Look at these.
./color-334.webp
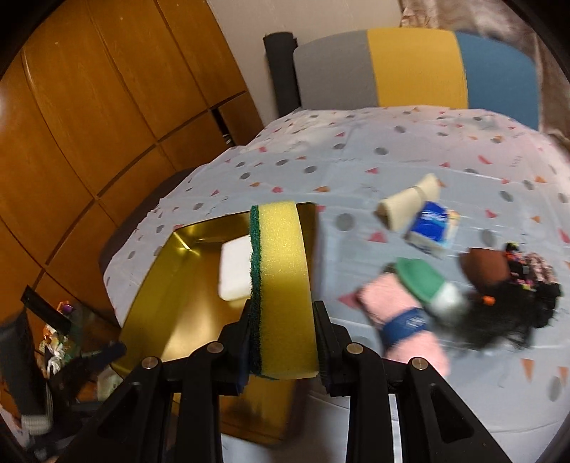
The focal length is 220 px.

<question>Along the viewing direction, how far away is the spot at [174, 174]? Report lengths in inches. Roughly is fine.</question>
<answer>33 inches.</answer>
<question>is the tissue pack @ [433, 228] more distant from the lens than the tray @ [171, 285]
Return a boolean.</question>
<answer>False</answer>
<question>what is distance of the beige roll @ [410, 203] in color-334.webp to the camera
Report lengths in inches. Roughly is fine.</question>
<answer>10 inches.</answer>
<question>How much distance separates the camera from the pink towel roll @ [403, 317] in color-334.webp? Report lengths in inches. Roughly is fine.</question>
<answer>6 inches.</answer>
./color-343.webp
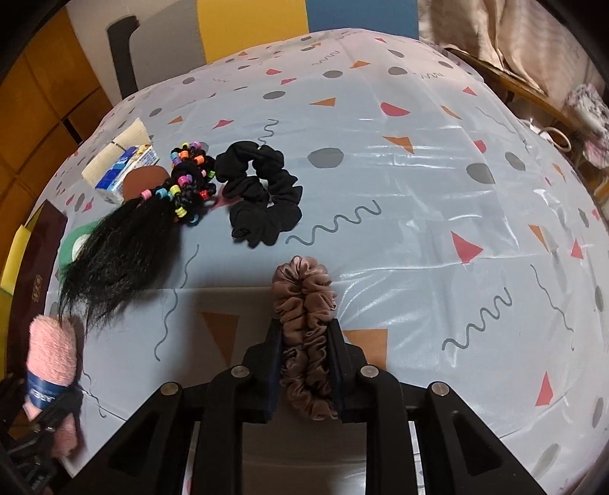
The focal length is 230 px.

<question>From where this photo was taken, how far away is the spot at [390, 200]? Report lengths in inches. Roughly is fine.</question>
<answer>6 inches.</answer>
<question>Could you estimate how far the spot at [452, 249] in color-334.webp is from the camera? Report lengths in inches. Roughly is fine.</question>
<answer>9 inches.</answer>
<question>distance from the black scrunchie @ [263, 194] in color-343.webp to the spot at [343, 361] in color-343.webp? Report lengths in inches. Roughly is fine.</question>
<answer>5 inches.</answer>
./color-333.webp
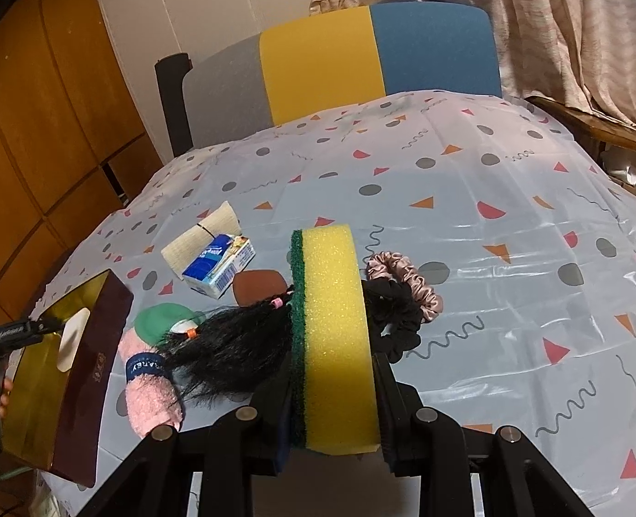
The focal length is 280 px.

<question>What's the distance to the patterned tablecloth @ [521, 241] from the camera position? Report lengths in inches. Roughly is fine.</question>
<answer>9 inches.</answer>
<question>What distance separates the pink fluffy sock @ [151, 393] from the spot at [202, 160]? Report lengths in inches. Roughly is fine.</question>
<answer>27 inches.</answer>
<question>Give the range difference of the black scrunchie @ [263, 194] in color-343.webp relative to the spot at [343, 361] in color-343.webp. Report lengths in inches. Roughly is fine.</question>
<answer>3 inches.</answer>
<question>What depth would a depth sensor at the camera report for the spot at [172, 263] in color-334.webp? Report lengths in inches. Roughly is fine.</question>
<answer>14 inches.</answer>
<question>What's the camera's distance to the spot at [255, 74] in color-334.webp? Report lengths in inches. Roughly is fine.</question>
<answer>43 inches.</answer>
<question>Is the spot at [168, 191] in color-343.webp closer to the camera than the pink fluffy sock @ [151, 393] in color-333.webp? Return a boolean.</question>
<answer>True</answer>
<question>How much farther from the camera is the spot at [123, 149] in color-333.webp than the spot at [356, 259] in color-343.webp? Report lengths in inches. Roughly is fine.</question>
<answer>39 inches.</answer>
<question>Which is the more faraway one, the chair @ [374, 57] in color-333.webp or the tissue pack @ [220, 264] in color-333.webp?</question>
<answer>The chair.</answer>
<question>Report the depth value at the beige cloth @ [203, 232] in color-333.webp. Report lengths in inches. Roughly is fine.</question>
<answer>13 inches.</answer>
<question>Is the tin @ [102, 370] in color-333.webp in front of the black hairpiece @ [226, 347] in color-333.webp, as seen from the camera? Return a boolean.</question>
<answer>False</answer>
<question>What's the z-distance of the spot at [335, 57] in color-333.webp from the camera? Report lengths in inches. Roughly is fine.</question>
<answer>28 inches.</answer>
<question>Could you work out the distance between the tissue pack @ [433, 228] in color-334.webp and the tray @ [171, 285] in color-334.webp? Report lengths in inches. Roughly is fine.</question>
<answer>16 inches.</answer>
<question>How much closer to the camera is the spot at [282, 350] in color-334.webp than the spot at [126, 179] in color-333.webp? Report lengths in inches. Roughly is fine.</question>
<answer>42 inches.</answer>
